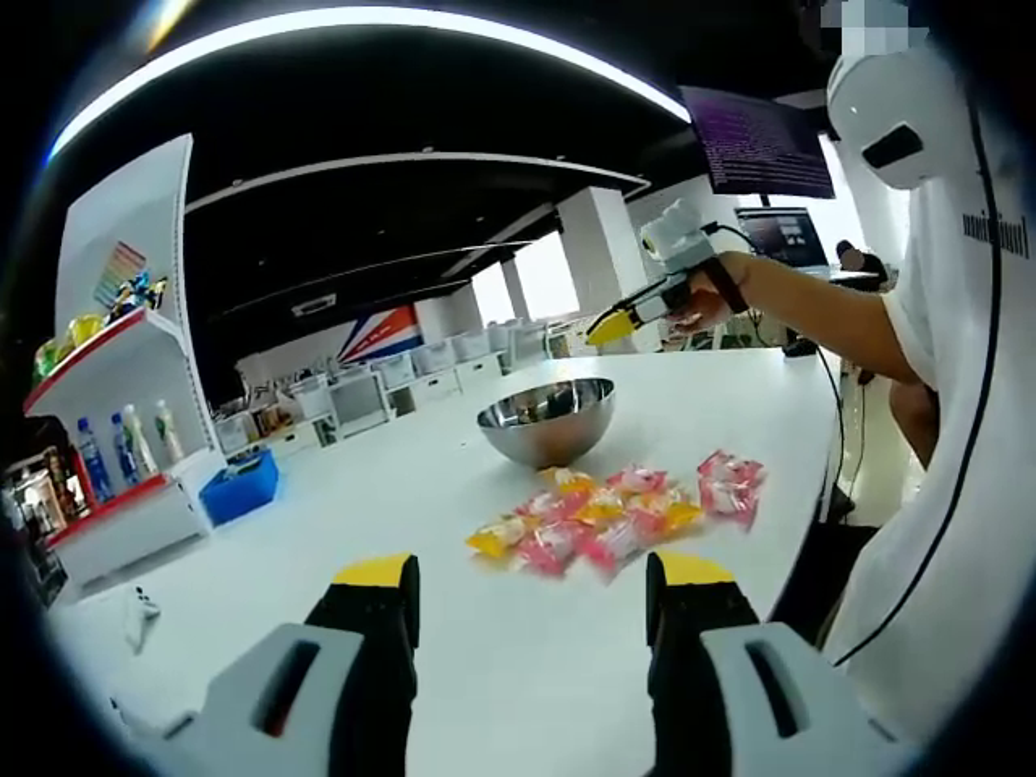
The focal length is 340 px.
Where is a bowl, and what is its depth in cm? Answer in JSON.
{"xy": [541, 428], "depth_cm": 38.9}
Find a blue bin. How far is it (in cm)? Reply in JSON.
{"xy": [261, 478], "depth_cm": 58.9}
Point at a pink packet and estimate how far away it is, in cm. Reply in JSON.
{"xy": [729, 478], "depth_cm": 29.0}
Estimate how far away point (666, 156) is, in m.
3.38
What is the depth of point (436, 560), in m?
0.32
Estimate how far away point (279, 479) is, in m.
0.76
